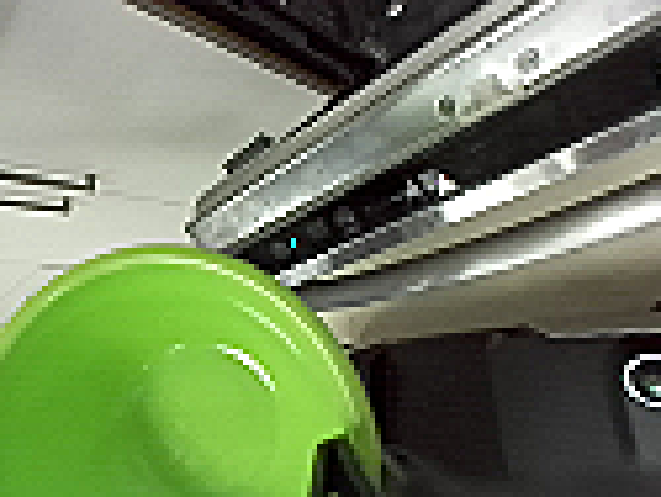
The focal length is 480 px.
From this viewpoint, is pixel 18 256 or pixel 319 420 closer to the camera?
pixel 319 420

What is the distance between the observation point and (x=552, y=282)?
0.850 m

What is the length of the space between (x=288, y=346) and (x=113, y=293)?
0.228 feet

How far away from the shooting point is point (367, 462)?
0.154 m

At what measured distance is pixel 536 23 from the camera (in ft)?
0.893

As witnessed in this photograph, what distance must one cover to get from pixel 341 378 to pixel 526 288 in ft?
2.572

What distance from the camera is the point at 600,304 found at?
0.805 meters

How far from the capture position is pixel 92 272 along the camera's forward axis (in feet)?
0.559

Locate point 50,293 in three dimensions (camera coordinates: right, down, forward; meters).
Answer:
(-0.106, 0.017, 0.171)

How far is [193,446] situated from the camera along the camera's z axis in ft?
0.630

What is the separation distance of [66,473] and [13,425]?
0.027 metres

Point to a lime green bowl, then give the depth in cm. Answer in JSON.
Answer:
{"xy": [161, 383], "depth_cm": 19.6}

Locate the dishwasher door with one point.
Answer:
(462, 118)

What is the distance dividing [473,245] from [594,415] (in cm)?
34.3

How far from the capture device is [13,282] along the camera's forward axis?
1293 millimetres

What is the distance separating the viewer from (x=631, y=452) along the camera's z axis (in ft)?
1.777

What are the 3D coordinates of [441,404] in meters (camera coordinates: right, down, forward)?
(0.159, 0.227, 0.713)

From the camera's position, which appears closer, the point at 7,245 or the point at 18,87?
the point at 18,87

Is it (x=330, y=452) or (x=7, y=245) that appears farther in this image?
(x=7, y=245)
